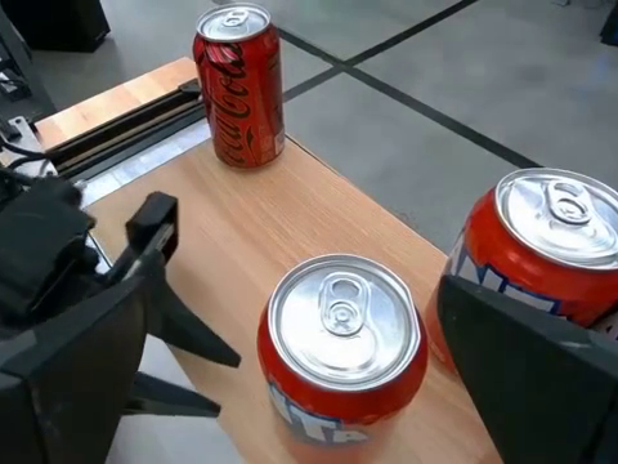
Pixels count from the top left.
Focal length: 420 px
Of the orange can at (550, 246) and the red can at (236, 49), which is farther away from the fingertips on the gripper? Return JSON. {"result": "red can"}
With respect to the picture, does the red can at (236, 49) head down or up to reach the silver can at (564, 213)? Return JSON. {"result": "down"}
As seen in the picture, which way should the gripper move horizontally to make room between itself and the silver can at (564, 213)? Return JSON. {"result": "left"}
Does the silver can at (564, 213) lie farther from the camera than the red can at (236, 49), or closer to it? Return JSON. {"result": "closer"}
